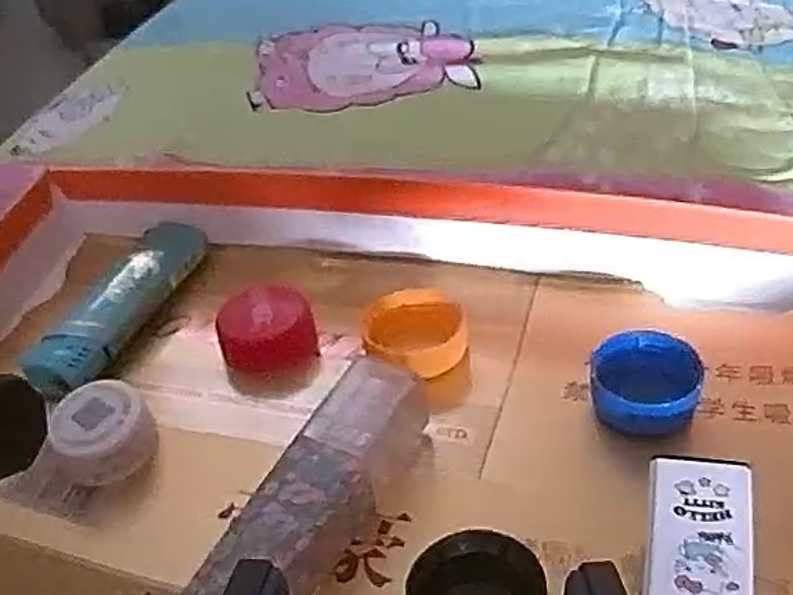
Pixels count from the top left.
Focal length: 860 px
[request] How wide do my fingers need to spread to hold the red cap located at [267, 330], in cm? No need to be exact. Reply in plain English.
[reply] The breadth of the red cap located at [267, 330] is about 3 cm.
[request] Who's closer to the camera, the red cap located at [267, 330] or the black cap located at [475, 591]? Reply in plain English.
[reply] Of the two, the red cap located at [267, 330] and the black cap located at [475, 591], the one nearest the camera is the black cap.
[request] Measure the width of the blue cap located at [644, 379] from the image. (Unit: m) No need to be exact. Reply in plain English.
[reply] The blue cap located at [644, 379] has a width of 0.03 m.
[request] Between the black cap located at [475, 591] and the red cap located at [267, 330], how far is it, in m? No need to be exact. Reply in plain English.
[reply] The direct distance between the red cap located at [267, 330] and the black cap located at [475, 591] works out to 0.11 m.
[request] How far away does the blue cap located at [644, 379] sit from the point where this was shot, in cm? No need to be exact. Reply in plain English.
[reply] The blue cap located at [644, 379] is at a depth of 22 cm.
